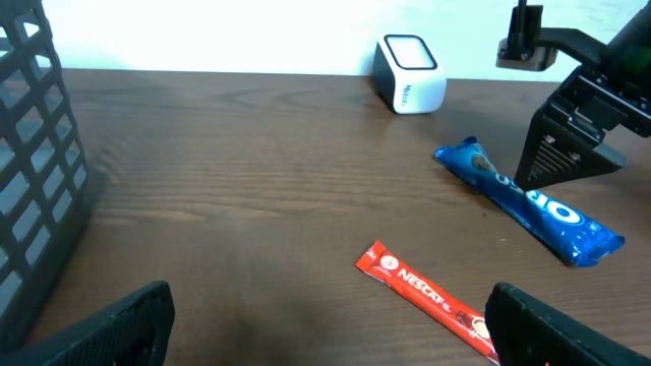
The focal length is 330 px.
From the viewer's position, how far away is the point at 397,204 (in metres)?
0.356

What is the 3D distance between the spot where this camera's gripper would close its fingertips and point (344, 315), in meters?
0.172

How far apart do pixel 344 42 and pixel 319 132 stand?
8.78 inches

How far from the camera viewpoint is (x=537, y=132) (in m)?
0.270

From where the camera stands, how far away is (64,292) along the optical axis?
24.2 cm

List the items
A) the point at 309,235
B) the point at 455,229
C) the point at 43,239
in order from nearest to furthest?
the point at 43,239 < the point at 309,235 < the point at 455,229

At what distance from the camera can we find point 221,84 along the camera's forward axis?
532 millimetres

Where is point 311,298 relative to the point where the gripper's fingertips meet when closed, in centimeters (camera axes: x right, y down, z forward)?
(-1.2, 5.7, 16.6)

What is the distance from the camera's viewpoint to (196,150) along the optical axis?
39.0cm

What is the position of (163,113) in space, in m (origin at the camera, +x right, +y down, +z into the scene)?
(-0.225, -0.096, 0.448)

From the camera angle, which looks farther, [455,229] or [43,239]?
[455,229]

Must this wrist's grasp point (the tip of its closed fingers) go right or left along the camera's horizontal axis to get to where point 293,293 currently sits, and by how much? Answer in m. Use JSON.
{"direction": "left", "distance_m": 0.027}

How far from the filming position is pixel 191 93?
500 mm

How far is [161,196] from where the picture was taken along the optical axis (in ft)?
1.078

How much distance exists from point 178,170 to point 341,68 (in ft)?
1.210

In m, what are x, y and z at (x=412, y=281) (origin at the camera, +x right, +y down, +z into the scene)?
(0.069, 0.079, 0.269)

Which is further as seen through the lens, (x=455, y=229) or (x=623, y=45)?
(x=455, y=229)

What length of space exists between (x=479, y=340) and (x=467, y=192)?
0.607 feet

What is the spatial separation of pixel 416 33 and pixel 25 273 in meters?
0.613

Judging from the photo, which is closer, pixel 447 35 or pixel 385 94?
pixel 385 94

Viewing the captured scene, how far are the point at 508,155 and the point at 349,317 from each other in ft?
1.120

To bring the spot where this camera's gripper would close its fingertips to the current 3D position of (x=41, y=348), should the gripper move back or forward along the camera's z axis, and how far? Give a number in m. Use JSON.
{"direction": "back", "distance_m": 0.034}

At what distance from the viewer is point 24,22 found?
19.6 centimetres

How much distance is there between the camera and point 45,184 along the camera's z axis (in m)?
0.213

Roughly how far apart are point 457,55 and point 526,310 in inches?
25.62

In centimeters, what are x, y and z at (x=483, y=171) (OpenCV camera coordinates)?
(17.4, -1.4, 36.8)

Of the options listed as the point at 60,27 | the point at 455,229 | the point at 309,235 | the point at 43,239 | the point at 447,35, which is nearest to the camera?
the point at 43,239
